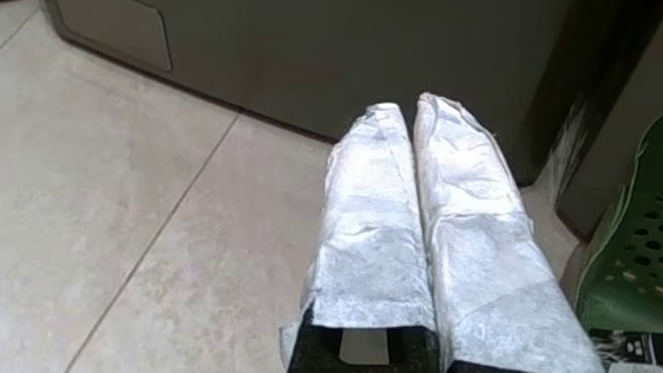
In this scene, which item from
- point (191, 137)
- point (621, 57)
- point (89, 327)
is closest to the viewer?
point (621, 57)

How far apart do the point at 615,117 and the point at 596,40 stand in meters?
0.088

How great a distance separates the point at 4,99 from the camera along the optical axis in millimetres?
997

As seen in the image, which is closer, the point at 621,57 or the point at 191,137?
the point at 621,57

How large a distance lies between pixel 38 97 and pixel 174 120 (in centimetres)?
18.5

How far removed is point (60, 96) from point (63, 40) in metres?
0.096

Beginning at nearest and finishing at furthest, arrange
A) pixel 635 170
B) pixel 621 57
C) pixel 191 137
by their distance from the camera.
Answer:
pixel 635 170, pixel 621 57, pixel 191 137

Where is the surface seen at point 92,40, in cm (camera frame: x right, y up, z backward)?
(-31.7, 19.4, -100.0)

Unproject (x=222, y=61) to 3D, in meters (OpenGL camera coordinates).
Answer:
(-0.132, 0.151, -0.915)

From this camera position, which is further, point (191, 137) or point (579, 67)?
point (191, 137)

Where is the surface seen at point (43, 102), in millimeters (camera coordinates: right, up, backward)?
(-380, 112, -997)

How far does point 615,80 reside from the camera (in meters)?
0.747

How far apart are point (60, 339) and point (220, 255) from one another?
194 millimetres

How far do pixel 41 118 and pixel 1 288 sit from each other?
237mm

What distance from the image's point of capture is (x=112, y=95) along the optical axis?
100.8 cm

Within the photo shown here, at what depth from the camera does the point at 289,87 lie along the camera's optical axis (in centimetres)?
90.6

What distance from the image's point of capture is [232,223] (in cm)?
91.3

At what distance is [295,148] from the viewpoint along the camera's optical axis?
3.194 ft

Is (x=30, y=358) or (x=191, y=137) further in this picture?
(x=191, y=137)

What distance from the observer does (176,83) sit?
998 millimetres

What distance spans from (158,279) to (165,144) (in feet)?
0.611

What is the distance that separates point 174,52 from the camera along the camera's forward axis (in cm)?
94.0

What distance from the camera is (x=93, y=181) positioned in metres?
0.938
